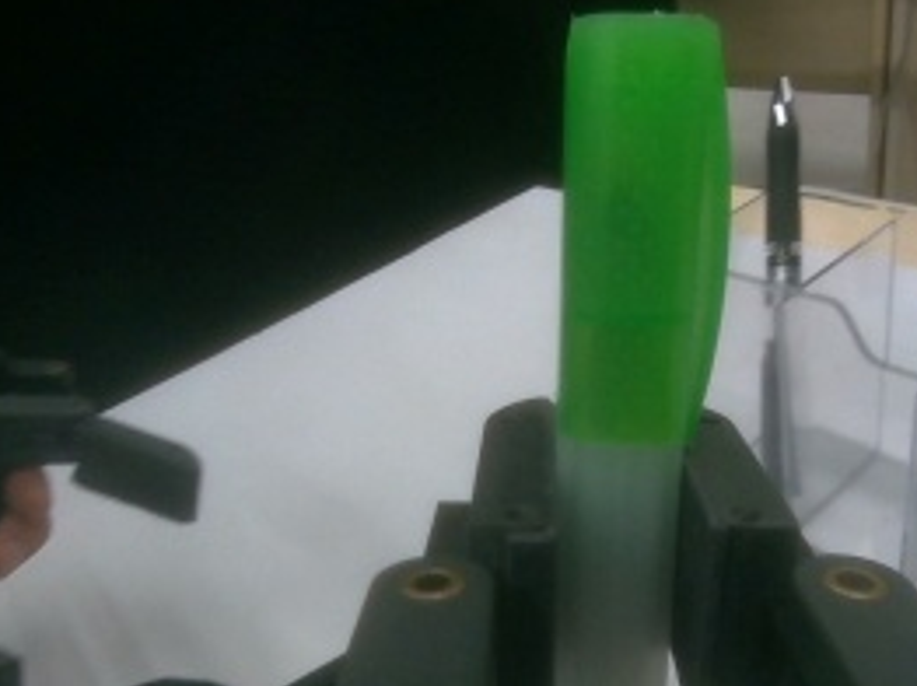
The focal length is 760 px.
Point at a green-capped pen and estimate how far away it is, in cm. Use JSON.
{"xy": [645, 225], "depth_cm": 7.3}
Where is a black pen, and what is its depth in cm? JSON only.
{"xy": [785, 215], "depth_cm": 25.4}
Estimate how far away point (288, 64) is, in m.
0.63
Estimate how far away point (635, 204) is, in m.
0.07
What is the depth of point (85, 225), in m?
0.52
